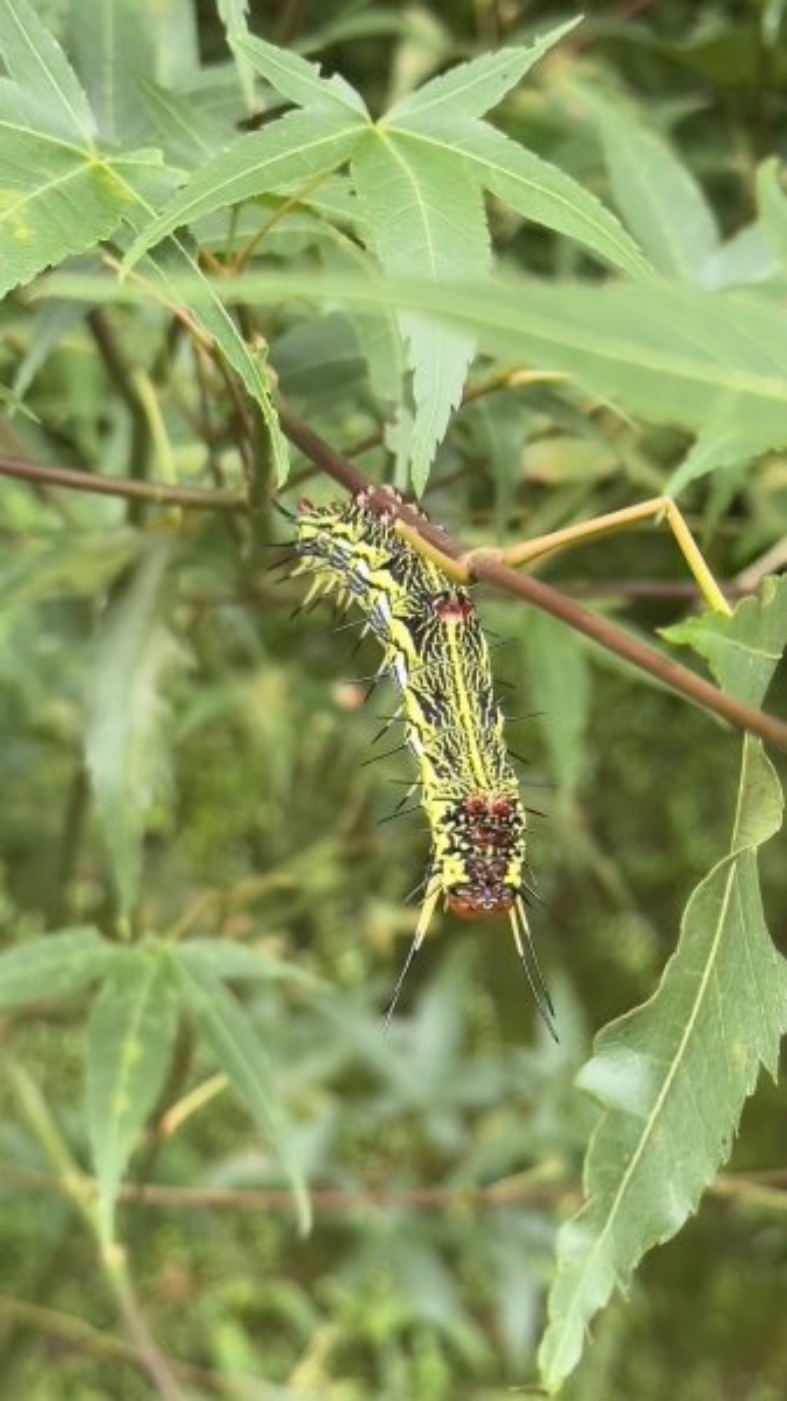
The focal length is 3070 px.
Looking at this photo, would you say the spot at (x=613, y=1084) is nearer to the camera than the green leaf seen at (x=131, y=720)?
yes
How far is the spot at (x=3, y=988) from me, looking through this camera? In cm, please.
39.0 cm
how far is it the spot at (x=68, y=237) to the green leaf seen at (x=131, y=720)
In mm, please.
112 mm
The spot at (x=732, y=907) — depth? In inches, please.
11.9 in
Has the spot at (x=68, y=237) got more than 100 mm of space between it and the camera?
yes
